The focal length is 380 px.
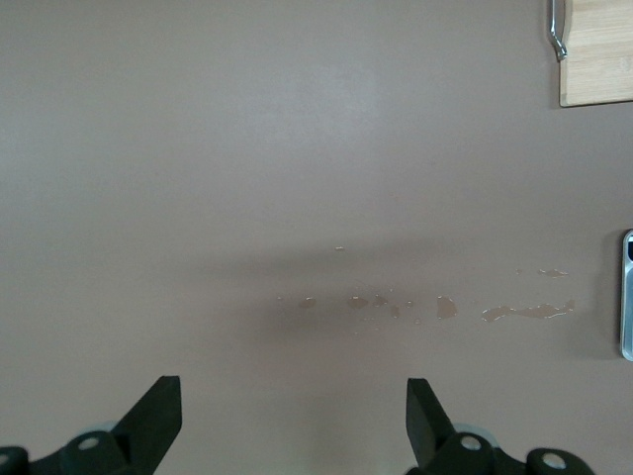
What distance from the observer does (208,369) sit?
60.0 cm

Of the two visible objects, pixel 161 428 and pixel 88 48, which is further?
pixel 88 48

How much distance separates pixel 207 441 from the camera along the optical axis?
2.046 feet

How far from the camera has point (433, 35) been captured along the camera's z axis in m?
0.51

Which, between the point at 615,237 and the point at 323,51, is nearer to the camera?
the point at 323,51

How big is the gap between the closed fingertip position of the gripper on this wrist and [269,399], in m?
0.49

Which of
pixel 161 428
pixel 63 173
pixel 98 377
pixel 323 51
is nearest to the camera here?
pixel 161 428

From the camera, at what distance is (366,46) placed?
51.0 centimetres

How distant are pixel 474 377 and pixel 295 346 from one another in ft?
0.94

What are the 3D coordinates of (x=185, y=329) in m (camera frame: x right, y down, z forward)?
(-0.206, 0.134, 0.587)

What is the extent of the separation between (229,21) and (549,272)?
0.58m

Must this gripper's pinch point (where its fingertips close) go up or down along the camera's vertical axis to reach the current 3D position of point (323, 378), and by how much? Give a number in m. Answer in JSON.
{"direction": "down", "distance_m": 0.152}

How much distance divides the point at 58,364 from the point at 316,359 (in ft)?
1.34

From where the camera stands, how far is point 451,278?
1.869 feet

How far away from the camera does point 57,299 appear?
0.58 meters

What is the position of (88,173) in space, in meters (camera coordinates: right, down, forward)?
(-0.331, -0.098, 0.545)

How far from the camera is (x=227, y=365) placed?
59.8 centimetres

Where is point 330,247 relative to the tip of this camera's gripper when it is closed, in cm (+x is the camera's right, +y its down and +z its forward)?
(2.7, -5.3, 39.8)

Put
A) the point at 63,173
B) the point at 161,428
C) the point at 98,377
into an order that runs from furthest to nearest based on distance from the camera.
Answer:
the point at 98,377, the point at 63,173, the point at 161,428

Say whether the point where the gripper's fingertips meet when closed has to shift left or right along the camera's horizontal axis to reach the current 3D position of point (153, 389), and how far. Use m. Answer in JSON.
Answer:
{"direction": "left", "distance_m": 0.054}

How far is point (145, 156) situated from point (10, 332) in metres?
0.35

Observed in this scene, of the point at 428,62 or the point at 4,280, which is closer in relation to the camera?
the point at 428,62

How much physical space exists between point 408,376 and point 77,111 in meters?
0.62

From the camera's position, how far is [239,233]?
22.01 inches

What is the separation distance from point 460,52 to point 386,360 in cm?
45.4

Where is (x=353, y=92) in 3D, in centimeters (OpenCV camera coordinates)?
(4.6, -20.3, 52.1)

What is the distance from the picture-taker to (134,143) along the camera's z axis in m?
0.54
